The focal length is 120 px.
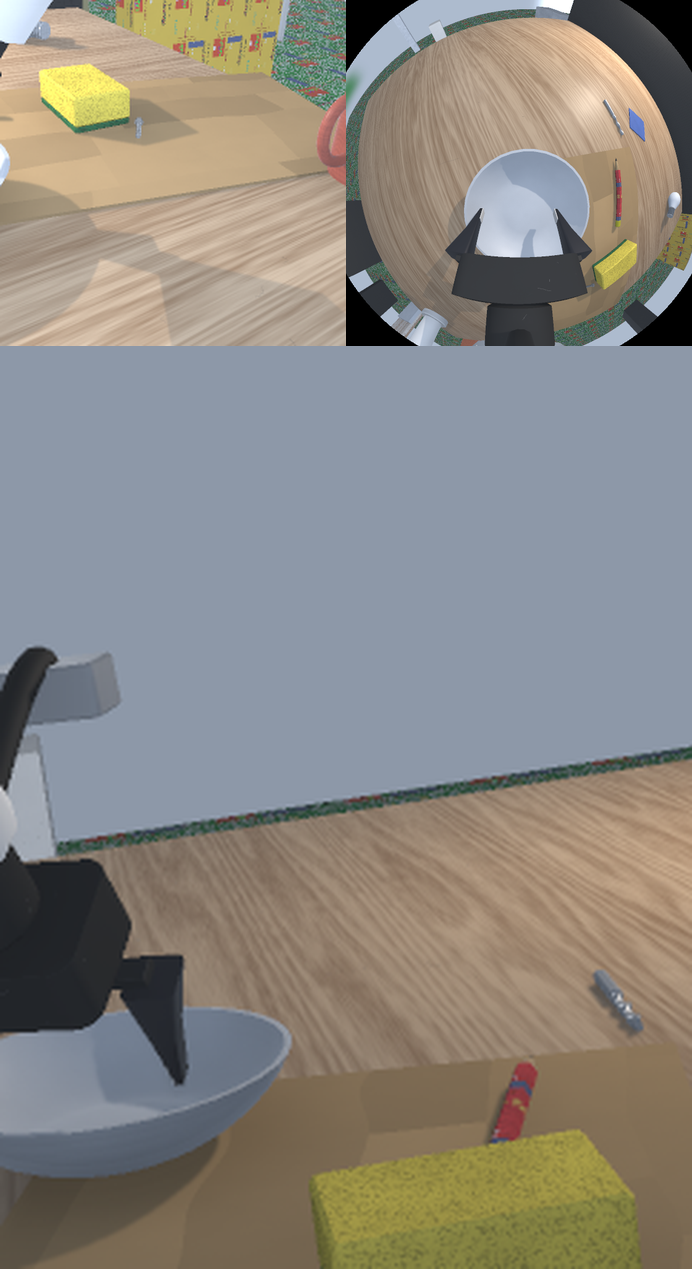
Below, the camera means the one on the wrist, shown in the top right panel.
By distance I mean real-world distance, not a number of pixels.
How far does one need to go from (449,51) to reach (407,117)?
9.59 inches

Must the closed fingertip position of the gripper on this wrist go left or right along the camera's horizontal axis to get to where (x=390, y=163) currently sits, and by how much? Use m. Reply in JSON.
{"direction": "left", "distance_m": 0.285}

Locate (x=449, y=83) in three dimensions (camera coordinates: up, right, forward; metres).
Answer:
(0.194, -0.150, 0.189)

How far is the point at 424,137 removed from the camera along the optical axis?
0.177 metres

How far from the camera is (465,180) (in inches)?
6.80

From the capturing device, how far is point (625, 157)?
181 mm

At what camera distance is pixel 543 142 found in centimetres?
18.1

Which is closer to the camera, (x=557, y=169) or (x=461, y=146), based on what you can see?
(x=557, y=169)

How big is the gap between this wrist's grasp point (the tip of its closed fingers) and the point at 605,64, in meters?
0.475

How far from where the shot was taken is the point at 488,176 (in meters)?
0.148

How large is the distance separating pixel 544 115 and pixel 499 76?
0.415 feet

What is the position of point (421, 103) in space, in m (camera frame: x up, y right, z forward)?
(0.155, -0.215, 0.184)

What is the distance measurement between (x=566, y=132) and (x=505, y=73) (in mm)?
170

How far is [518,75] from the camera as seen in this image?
0.193 meters

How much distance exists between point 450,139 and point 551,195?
0.180 metres

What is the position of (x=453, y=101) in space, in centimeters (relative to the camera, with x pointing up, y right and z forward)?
(13.3, -12.3, 18.5)

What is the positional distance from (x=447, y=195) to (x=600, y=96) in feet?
1.151

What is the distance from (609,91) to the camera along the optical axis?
199 mm

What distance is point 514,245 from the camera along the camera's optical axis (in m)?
0.153

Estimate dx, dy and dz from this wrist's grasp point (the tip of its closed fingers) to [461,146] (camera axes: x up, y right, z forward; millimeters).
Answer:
(88, -90, 35)

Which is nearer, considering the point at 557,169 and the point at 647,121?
the point at 557,169

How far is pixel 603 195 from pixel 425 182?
0.984 feet

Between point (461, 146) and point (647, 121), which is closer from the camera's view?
point (461, 146)

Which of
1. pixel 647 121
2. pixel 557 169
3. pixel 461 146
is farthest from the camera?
pixel 647 121

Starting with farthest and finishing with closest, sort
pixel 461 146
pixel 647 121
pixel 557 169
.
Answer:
pixel 647 121, pixel 461 146, pixel 557 169

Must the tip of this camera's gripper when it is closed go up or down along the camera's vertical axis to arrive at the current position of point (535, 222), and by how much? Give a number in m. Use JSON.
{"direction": "down", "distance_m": 0.023}

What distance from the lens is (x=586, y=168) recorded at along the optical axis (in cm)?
17.6
